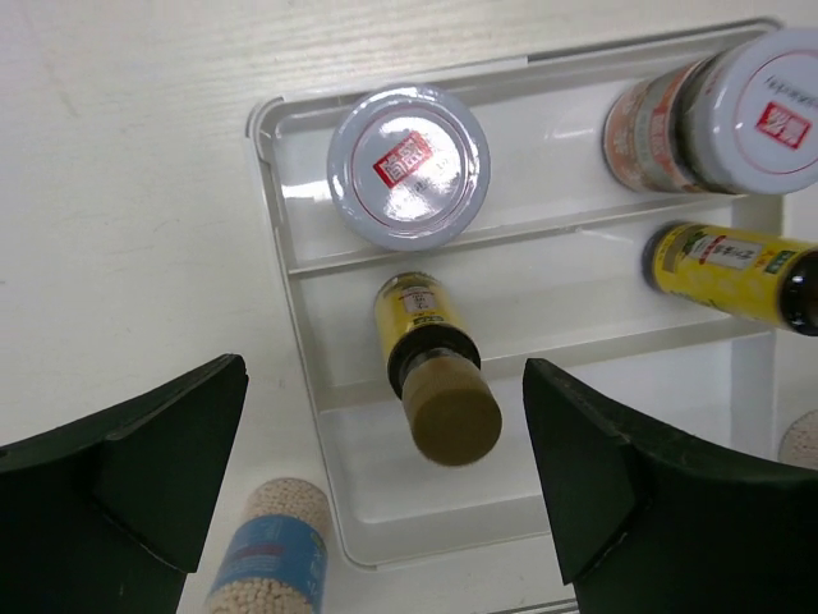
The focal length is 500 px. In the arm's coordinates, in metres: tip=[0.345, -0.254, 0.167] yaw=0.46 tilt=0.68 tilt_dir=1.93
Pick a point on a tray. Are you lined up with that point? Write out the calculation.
Tray: at (541, 275)
Where the gripper would land if it went straight down: (370, 288)
Offset right in the picture ≈ 0.102 m
Offset up in the picture ≈ 0.008 m
Picture right, in the arm's axes = (cos(yaw), sin(yaw)) = (cos(0.46), sin(0.46)) = (0.896, 0.444)
Picture up, in the arm's axes = (-sin(yaw), cos(yaw)) = (-0.444, 0.896)
Move = offset right * picture right + offset up * picture up = 0.102 * (0.896, 0.444) + 0.008 * (-0.444, 0.896) = (0.088, 0.052) m
New position = tip + move = (0.345, -0.254) + (0.088, 0.052) = (0.433, -0.202) m
Length of the move = sqrt(0.088^2 + 0.052^2) = 0.102 m
Lined up (within 0.02 m)? 0.102 >= 0.02, so no
